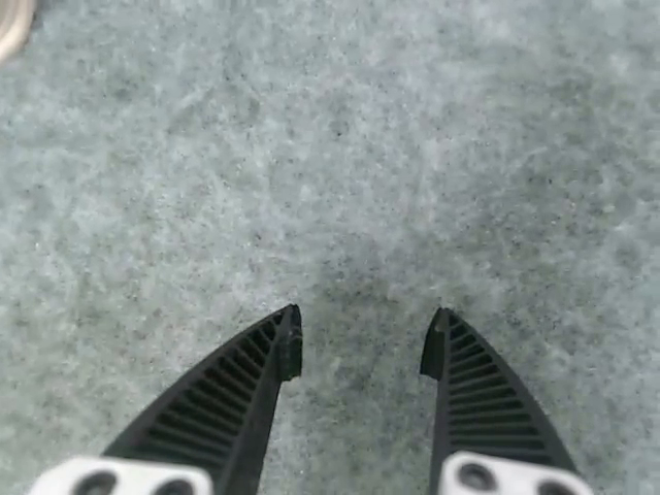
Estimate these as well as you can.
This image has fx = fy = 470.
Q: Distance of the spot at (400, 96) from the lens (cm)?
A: The spot at (400, 96) sits about 14.6 centimetres away.
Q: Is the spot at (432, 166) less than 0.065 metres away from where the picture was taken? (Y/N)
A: N.
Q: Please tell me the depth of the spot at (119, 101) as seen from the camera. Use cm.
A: 14.9 centimetres, roughly.
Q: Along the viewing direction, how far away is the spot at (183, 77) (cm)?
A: Its depth is about 14.9 centimetres.
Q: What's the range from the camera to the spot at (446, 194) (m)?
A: Somewhere near 0.142 metres.
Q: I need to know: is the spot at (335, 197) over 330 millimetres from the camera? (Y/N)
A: N.
